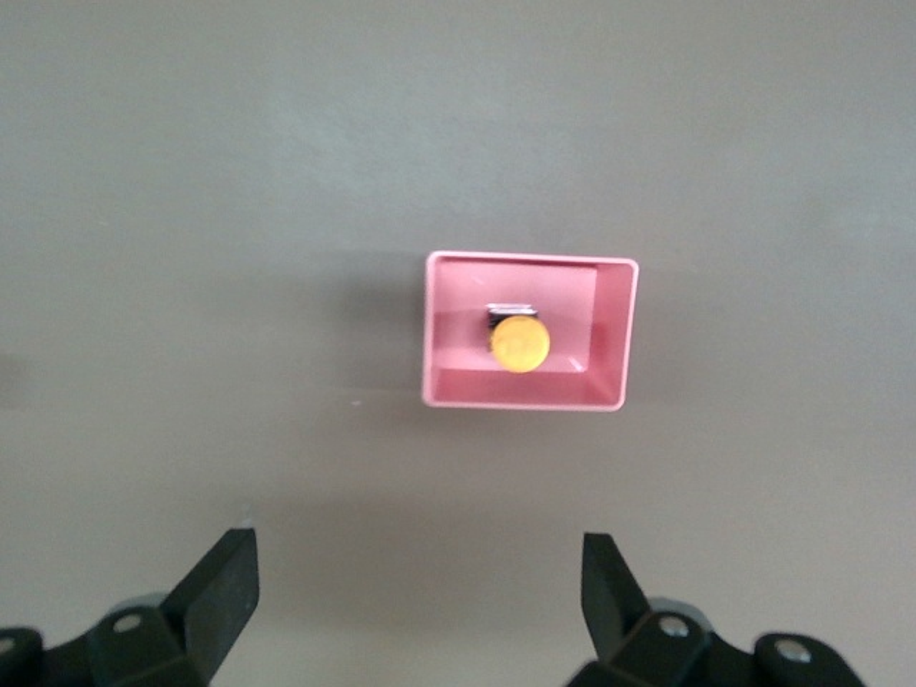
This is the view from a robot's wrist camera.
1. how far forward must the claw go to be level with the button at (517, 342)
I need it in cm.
21.7 centimetres
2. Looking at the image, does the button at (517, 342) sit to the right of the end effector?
yes
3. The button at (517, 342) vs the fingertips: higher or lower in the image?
higher
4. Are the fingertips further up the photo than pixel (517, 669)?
yes
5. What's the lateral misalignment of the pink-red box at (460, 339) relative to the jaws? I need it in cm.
right: 1.2 centimetres
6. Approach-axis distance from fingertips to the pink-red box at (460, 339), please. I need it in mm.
297 millimetres
